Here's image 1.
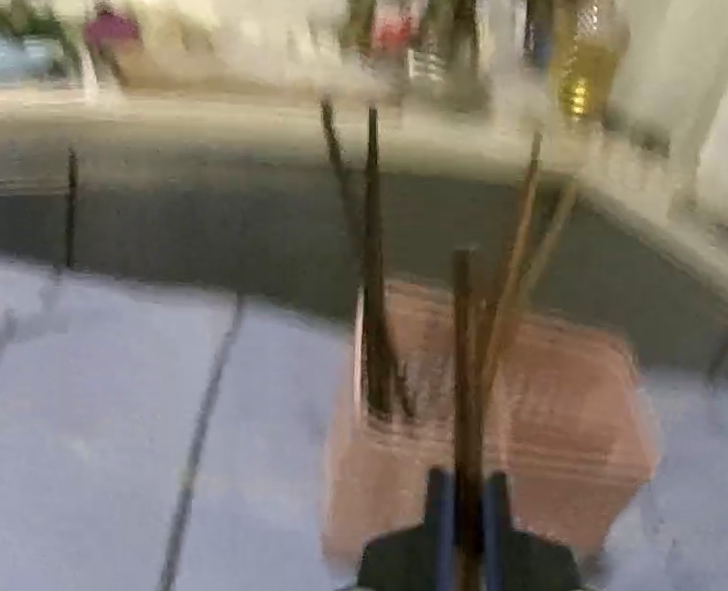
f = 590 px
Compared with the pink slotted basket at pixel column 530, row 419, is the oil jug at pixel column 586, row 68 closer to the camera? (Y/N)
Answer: N.
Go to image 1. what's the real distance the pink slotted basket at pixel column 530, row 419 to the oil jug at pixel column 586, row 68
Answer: About 99.1 centimeters.
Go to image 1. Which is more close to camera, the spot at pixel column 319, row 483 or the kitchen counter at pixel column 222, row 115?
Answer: The spot at pixel column 319, row 483.
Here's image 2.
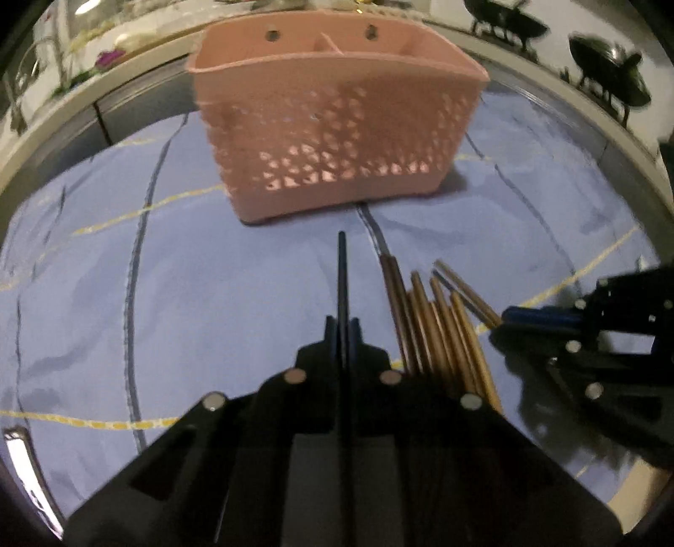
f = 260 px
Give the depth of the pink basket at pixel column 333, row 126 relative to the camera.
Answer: About 11.4 centimeters.
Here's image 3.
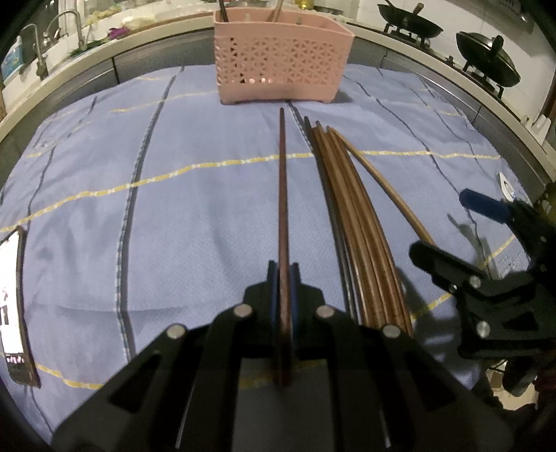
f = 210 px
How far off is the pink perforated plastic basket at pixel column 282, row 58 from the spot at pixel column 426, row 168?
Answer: About 20.6 centimeters.
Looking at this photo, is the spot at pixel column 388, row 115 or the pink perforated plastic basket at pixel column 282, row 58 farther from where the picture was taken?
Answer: The spot at pixel column 388, row 115.
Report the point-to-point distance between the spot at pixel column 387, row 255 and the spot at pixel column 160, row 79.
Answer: About 42.0 centimeters.
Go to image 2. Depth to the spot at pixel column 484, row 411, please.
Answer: About 5.9 centimeters.
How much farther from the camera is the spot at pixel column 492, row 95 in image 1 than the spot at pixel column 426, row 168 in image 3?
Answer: 80.8 centimeters.
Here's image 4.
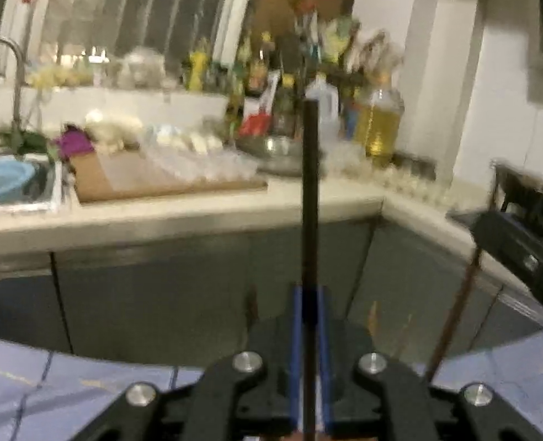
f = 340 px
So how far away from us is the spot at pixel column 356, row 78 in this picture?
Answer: About 108.9 centimeters.
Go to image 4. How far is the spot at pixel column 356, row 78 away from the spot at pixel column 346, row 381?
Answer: About 118.0 centimeters.
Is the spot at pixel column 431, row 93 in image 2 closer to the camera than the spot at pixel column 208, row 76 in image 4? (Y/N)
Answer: Y.
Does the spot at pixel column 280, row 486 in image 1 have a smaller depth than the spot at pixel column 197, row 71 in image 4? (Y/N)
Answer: Y.
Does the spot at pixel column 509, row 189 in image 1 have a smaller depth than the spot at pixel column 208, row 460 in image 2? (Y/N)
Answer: N.
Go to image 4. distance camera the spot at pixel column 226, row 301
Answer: About 66.9 centimeters.
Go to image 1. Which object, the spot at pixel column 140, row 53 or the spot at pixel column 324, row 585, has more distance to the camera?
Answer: The spot at pixel column 140, row 53.
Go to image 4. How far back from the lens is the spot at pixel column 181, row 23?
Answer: About 107.9 centimeters.
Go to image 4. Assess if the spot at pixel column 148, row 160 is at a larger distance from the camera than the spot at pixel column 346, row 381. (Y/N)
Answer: Y.
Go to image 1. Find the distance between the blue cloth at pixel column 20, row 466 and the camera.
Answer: About 28.2 centimeters.
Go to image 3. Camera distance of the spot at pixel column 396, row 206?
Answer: About 16.9 centimeters.
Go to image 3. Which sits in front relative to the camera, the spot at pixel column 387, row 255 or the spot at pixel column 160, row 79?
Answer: The spot at pixel column 387, row 255.
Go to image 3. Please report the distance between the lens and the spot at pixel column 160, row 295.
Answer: About 10.7 centimeters.
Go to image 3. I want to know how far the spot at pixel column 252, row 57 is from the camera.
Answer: About 18.1 centimeters.
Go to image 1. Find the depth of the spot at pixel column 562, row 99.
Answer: About 110.1 centimeters.
